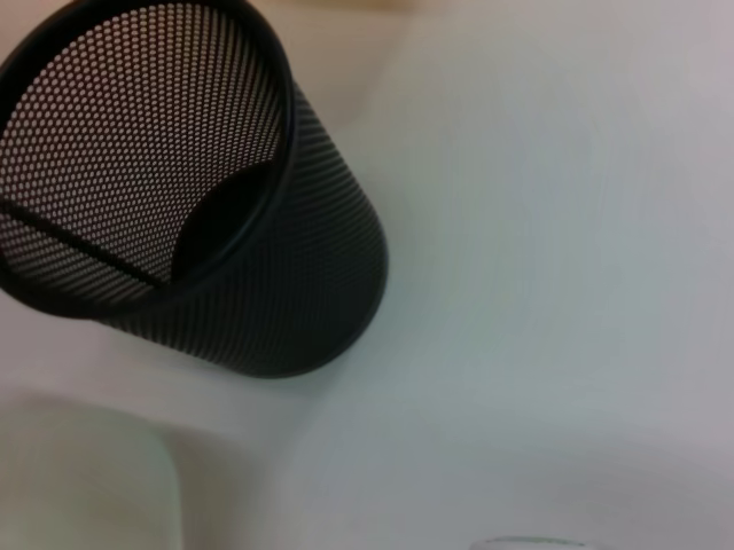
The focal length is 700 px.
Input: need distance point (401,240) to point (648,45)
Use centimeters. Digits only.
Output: 10.6
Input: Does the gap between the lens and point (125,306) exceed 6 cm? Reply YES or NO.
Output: YES.
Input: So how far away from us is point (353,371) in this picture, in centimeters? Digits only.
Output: 23.4
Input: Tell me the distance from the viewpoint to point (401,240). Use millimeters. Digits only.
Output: 242
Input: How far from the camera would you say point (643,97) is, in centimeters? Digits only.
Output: 23.4
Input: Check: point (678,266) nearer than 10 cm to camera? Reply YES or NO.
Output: NO.
